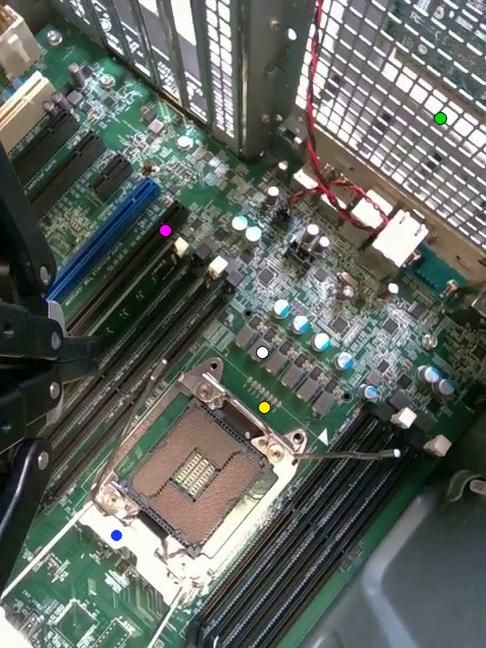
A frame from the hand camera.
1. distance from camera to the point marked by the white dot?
The camera is 20.2 cm from the point marked by the white dot.
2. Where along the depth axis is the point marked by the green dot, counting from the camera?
Looks like 13.5 cm.
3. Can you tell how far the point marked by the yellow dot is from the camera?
That's 20.6 cm.
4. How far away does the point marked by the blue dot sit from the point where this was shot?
The camera is 18.6 cm from the point marked by the blue dot.
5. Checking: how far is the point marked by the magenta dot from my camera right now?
I'd say 20.6 cm.
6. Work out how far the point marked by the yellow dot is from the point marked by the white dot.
About 2.9 cm.
